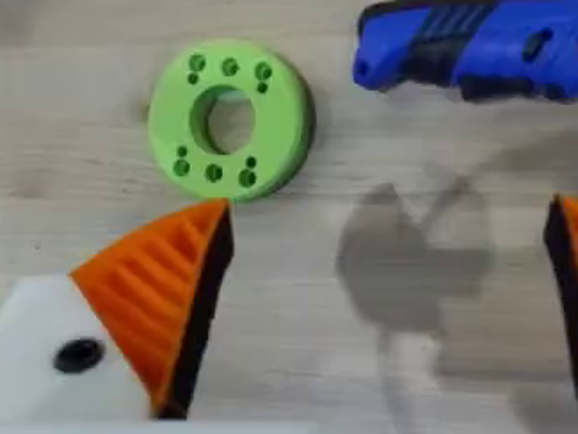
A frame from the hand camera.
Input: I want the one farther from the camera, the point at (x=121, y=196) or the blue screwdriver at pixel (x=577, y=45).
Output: the point at (x=121, y=196)
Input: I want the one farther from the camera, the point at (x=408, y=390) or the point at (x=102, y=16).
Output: the point at (x=102, y=16)
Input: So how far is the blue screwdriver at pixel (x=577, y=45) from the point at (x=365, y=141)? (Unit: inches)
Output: 4.9 in
